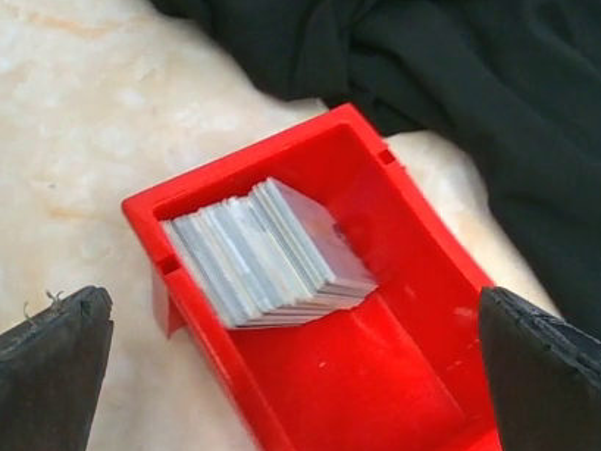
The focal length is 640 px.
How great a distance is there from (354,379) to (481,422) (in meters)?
0.063

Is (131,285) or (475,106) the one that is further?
(475,106)

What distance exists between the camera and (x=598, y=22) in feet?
1.377

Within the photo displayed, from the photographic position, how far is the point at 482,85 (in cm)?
36.8

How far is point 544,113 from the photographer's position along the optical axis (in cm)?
38.0

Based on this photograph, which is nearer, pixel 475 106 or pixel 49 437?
pixel 49 437

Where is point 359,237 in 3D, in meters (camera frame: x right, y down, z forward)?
(0.030, 0.006, 0.328)

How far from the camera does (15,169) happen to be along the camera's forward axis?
34.3 centimetres

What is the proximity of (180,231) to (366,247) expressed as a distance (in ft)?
0.352

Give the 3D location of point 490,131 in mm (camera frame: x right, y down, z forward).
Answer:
(107, -53, 361)

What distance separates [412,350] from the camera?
0.331m

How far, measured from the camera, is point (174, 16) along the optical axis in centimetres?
41.0

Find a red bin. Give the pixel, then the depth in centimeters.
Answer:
(401, 450), 30.8 centimeters

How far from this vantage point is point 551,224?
1.189 feet

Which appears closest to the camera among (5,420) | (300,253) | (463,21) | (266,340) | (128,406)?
(5,420)

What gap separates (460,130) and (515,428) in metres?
0.265

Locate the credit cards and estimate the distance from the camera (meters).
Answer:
(265, 254), 0.261 meters

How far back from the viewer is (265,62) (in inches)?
14.84

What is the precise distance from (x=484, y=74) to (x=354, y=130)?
4.73 inches
